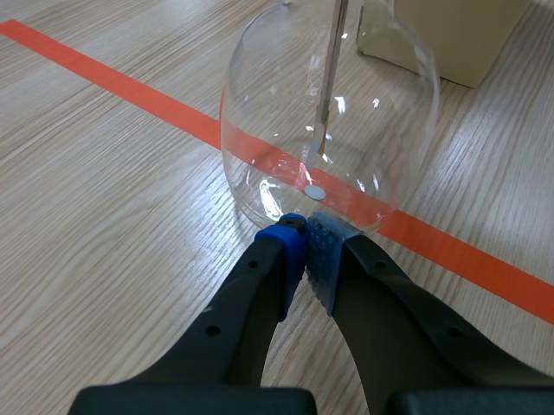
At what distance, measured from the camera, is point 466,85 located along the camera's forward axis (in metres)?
0.247

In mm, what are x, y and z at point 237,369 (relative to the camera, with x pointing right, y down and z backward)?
(-9, 35, -76)

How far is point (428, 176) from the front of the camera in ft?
0.659

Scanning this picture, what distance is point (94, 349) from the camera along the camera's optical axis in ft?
0.476

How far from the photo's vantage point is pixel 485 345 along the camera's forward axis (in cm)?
7.6

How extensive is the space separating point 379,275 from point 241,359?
1.92 inches

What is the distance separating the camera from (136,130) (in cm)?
21.8

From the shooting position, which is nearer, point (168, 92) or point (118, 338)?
point (118, 338)

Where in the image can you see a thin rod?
[329,78]

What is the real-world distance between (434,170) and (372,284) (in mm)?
128

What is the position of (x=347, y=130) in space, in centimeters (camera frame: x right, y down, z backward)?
(4.3, -5.3, -21.6)

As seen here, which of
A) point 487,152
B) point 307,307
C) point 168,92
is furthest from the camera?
point 168,92

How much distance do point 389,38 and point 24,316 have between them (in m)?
0.283

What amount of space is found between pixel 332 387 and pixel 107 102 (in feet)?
0.740

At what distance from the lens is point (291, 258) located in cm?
13.2

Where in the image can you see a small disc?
[315, 192]

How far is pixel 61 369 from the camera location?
141 millimetres

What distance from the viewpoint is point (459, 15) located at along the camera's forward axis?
218 millimetres

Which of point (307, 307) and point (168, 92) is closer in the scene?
point (307, 307)
